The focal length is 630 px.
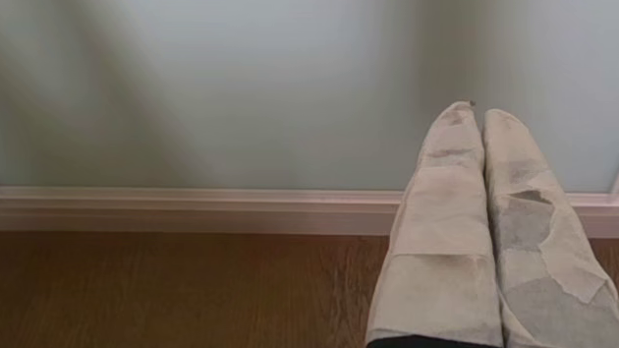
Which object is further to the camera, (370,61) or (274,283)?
(274,283)

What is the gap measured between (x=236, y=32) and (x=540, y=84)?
0.320 meters

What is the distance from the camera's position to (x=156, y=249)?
36.74 inches

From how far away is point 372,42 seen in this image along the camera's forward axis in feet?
2.074

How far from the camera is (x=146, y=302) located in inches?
35.01

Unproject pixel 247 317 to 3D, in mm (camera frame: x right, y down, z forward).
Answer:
(-77, 186, 858)

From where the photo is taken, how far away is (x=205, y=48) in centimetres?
66.6

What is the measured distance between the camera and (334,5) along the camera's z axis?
598mm

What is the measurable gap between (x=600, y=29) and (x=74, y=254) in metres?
0.748

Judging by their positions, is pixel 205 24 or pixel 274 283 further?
pixel 274 283

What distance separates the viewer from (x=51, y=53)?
697 mm

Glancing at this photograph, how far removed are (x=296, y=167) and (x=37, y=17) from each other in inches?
12.88

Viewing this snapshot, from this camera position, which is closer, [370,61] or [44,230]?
[370,61]

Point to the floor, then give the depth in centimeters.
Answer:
(81, 336), 87.2 centimeters

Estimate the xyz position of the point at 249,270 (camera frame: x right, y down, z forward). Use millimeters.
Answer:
(-77, 132, 896)

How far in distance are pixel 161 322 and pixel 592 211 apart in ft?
1.939

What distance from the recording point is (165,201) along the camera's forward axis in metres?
0.899

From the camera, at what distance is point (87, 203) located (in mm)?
917
